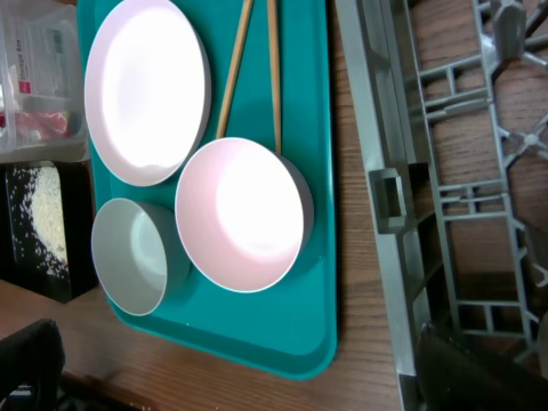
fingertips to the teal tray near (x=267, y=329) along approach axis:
18.9 centimeters.
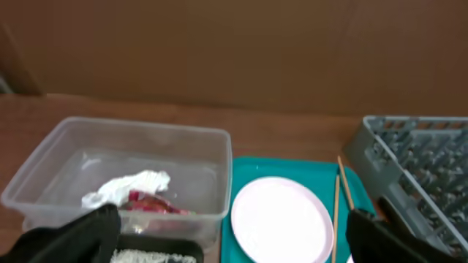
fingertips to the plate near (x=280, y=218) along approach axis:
25.9 centimeters.
